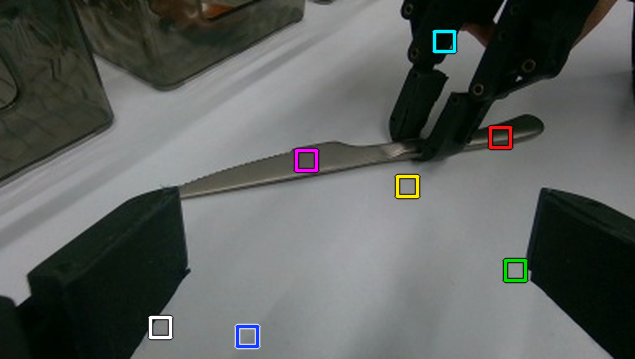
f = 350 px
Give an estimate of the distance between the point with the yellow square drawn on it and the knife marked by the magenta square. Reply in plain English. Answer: approx 5.4 centimeters
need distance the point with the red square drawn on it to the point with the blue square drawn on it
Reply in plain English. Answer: My estimate is 18.0 centimeters.
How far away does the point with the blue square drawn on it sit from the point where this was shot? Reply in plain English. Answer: 12.6 centimeters or so.
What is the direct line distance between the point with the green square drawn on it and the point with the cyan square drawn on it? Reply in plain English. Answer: approx 11.4 centimeters
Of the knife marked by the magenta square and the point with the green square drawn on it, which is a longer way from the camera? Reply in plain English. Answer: Looks like the knife marked by the magenta square.
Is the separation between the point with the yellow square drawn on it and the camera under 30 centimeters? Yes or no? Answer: Yes
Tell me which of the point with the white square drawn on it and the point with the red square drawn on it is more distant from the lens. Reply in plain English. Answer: The point with the red square drawn on it, I'd say.
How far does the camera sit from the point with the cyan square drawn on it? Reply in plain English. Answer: The point with the cyan square drawn on it sits about 17.4 centimeters away.
